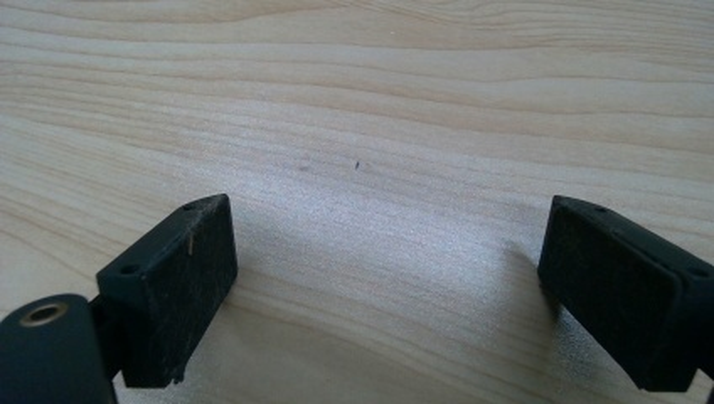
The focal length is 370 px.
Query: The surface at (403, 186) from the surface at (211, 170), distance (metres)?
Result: distance from the surface at (403, 186) to the surface at (211, 170) is roughly 0.060 m
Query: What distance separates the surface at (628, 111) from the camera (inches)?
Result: The distance from the camera to the surface at (628, 111) is 4.9 in.
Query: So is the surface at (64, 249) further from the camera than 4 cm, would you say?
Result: Yes.
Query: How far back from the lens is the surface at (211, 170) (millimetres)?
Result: The estimated depth of the surface at (211, 170) from the camera is 114 mm.
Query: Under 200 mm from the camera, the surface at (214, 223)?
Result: Yes.
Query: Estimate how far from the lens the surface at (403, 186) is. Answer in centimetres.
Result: From the viewpoint of this photo, the surface at (403, 186) is 11.1 cm away.
